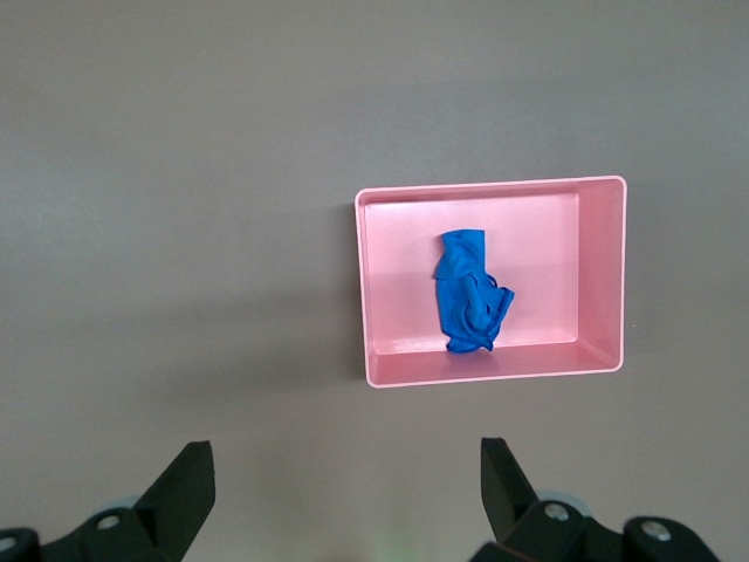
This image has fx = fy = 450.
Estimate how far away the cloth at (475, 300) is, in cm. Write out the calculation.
True size ≈ 16.1 cm
Endpoints: (468, 230), (480, 347)
Apparent size = √((480 - 468)² + (347 - 230)²) = 118 px
Distance = focal length · true size / apparent size = 450 · 16.1 / 118 = 61.4 cm
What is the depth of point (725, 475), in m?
0.68
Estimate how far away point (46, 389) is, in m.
0.64
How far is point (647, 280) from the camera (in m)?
0.64
